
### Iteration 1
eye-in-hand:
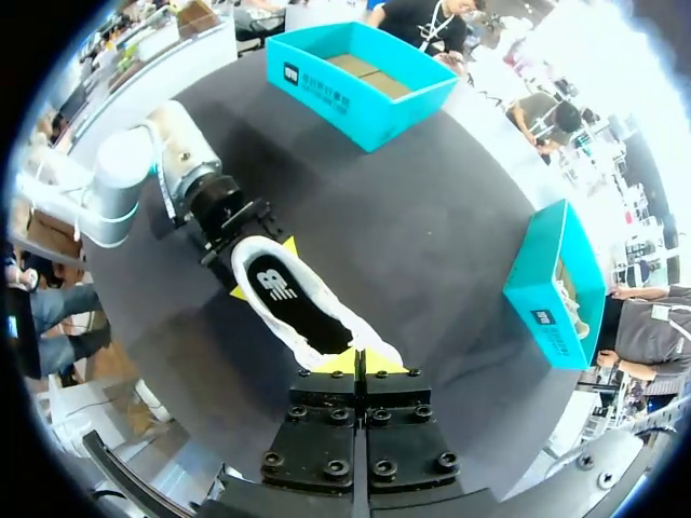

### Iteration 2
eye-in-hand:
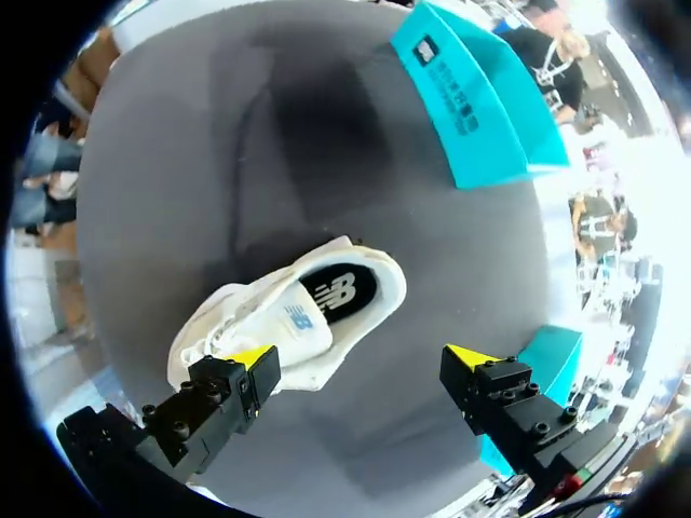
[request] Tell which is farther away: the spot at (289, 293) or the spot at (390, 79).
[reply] the spot at (390, 79)
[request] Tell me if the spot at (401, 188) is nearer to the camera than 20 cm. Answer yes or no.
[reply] no
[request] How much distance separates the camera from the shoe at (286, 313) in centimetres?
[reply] 17.8 cm
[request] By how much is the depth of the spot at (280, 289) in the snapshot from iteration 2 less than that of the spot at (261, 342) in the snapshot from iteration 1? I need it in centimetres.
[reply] 15.0 cm
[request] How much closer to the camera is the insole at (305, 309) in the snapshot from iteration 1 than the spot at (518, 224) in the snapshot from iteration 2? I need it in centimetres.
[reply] 11.0 cm
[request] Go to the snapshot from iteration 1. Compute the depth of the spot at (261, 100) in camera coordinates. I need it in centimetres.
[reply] 39.5 cm
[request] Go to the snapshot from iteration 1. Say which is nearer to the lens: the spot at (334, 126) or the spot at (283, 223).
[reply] the spot at (283, 223)
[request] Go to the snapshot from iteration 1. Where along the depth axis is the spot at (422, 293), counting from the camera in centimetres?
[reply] 39.2 cm
